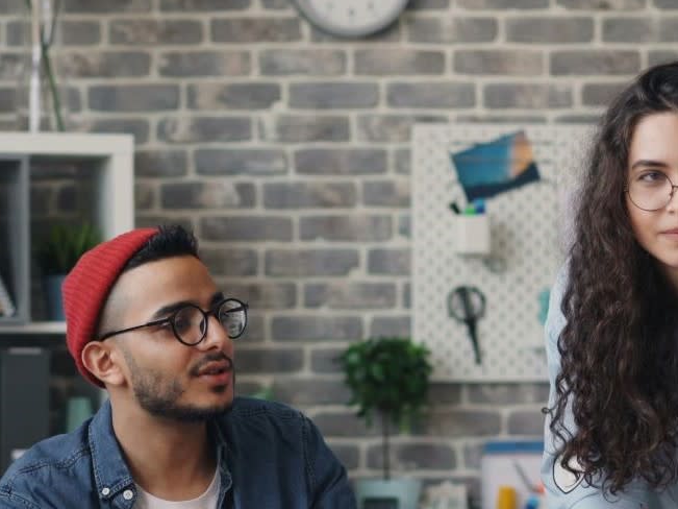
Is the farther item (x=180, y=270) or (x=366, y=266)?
(x=366, y=266)

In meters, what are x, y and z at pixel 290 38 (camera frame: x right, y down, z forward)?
(-0.13, -0.57, 4.33)

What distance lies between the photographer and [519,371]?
4.39m

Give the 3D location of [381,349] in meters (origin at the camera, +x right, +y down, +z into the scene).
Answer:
(0.11, 0.25, 4.27)

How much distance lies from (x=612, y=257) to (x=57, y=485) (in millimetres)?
797

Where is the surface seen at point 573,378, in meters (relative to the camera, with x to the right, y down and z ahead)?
(0.32, 0.17, 2.26)

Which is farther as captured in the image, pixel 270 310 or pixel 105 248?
pixel 270 310

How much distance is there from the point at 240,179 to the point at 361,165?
0.33 metres

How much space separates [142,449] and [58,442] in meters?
0.12

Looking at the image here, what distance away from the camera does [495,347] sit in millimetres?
4378

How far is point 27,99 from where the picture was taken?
4.26 metres

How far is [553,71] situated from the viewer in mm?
4393

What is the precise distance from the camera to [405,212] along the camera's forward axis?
4.38 meters

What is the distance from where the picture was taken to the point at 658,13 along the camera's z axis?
4.42 meters

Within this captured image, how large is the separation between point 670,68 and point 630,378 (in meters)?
0.41

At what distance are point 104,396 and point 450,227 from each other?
102 centimetres

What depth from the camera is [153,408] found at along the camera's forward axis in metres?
2.17

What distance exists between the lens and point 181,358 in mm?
2156

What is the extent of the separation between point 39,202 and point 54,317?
37 cm

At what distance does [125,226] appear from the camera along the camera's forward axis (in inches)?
153

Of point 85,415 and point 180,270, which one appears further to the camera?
point 85,415
